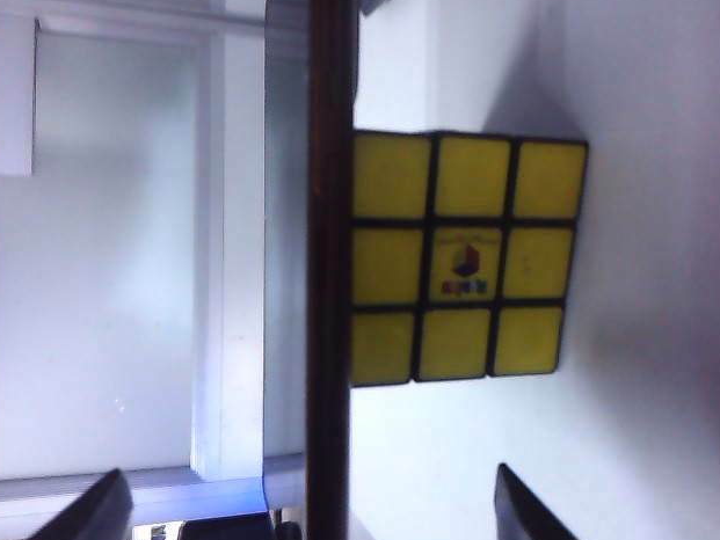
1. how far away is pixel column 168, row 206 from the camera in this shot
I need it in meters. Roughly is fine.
0.67
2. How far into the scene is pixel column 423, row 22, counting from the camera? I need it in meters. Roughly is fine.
0.23
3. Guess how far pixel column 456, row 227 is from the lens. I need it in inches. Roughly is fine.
5
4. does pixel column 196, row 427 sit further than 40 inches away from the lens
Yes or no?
No
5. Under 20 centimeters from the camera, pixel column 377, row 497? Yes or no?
No
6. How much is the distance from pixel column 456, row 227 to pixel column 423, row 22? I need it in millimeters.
143
